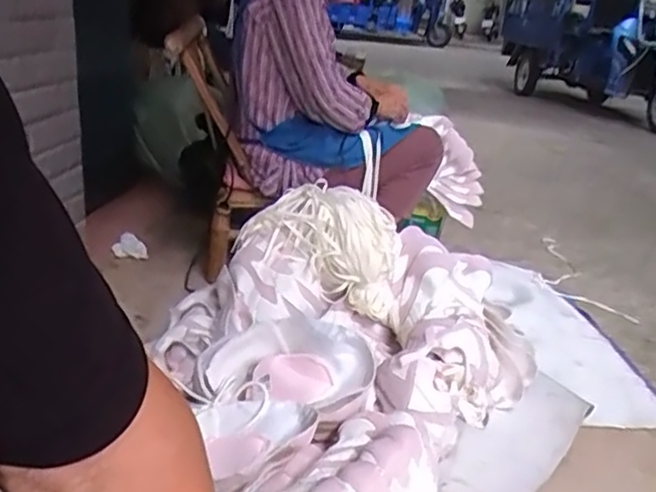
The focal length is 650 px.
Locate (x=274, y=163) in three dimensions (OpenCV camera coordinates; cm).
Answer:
(-12.0, -18.4, 144.6)

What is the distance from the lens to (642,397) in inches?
52.94

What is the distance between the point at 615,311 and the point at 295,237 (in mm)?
1022

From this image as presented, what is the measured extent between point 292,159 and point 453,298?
1.587ft

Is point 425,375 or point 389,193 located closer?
point 425,375

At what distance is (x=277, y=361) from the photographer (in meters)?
0.856

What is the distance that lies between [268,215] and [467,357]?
43.5 centimetres

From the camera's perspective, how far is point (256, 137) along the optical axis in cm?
145.2

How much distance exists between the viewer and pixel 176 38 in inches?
52.93

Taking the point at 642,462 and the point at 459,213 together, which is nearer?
the point at 642,462

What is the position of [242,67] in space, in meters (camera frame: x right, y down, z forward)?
(-0.186, -0.390, 1.419)

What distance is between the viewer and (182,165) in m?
1.677

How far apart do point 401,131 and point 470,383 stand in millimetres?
625

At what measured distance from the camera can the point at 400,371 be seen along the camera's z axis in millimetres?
1004

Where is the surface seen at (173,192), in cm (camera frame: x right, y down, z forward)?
(-44.8, -15.6, 187.9)

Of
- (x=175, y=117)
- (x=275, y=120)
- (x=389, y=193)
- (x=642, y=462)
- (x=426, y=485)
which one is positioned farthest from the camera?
(x=175, y=117)

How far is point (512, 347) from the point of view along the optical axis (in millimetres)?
1276

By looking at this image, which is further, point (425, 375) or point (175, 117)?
point (175, 117)

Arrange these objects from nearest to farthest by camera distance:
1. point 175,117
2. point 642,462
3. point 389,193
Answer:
point 642,462, point 389,193, point 175,117

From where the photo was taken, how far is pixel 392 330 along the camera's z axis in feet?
4.056

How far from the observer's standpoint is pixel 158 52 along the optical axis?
8.834ft

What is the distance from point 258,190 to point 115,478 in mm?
1225

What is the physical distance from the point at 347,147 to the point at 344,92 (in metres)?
0.142
